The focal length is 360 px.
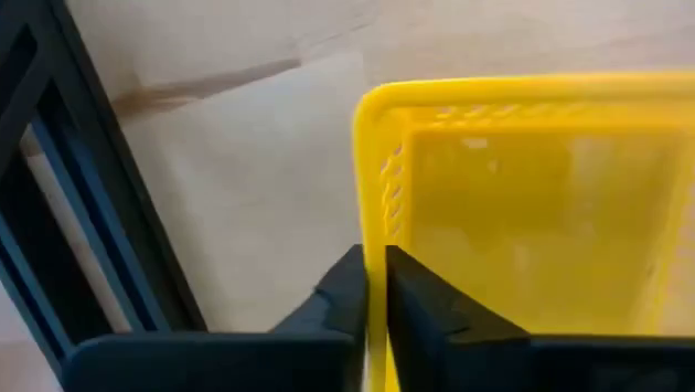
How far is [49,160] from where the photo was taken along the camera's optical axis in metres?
0.158

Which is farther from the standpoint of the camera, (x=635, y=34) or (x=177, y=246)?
(x=177, y=246)

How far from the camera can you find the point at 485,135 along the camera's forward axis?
0.124 m

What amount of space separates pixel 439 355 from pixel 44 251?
206 millimetres

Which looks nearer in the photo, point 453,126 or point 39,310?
point 453,126

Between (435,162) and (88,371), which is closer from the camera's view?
(88,371)

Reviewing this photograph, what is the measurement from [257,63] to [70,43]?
7.7cm

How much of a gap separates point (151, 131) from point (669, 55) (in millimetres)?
200

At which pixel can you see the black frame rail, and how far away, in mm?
(75, 207), 165 mm

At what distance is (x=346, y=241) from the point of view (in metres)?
0.160

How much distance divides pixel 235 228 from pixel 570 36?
15.3 centimetres

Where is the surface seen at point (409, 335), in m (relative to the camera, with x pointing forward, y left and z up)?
(0.076, -0.013, -0.030)

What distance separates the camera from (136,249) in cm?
16.7

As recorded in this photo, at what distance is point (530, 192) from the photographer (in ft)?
0.424

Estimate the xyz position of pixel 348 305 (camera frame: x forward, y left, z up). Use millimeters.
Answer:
(67, 0, -21)

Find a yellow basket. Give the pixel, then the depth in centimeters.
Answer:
(522, 207), 13.1 centimeters

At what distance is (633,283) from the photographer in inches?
5.26

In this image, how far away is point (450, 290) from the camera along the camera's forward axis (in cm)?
7.4

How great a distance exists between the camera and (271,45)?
0.140m
